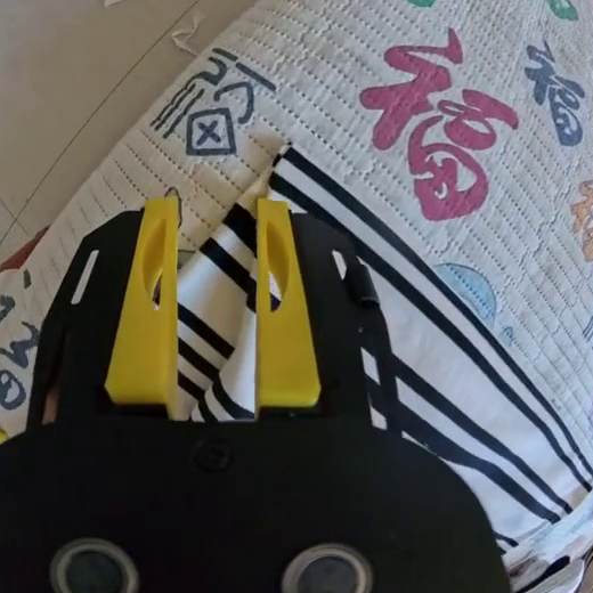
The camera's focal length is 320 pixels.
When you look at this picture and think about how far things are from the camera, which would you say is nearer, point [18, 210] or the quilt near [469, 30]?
the quilt near [469, 30]
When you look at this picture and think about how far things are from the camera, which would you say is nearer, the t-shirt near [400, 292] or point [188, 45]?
the t-shirt near [400, 292]
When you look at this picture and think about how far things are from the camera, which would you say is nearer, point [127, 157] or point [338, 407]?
point [338, 407]
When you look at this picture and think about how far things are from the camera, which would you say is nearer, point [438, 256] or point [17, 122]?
point [438, 256]
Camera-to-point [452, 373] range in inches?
8.9 inches
